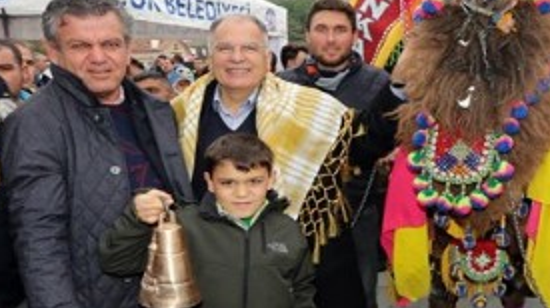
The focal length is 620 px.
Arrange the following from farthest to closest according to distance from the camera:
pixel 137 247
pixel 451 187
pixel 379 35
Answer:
pixel 379 35, pixel 451 187, pixel 137 247

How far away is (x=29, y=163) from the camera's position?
2180 mm

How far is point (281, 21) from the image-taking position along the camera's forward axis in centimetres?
994

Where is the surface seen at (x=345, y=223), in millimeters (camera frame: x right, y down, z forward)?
(325, 315, 2774)

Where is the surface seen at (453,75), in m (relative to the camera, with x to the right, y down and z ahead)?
(0.74, -0.33, 2.50)

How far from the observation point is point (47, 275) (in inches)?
84.1

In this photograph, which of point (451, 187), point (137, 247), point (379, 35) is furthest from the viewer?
point (379, 35)

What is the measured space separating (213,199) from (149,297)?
41cm

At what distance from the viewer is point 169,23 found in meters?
7.12

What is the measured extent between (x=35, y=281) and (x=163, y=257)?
1.52 feet

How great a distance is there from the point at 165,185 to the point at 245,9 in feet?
21.8

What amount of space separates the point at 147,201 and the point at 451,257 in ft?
4.87

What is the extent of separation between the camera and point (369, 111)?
2.74 metres

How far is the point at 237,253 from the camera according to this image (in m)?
2.17

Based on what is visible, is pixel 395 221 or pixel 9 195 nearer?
pixel 9 195

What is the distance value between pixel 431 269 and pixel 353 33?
4.35 feet

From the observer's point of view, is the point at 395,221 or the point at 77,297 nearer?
the point at 77,297

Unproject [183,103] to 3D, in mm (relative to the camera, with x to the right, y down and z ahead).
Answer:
(-385, -217, 2848)

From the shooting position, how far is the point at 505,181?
7.86ft

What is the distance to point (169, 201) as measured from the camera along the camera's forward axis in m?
2.08

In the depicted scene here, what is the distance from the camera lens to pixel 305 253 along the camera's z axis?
2225 millimetres

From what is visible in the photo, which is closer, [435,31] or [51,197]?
[51,197]

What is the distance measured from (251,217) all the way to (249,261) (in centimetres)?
15
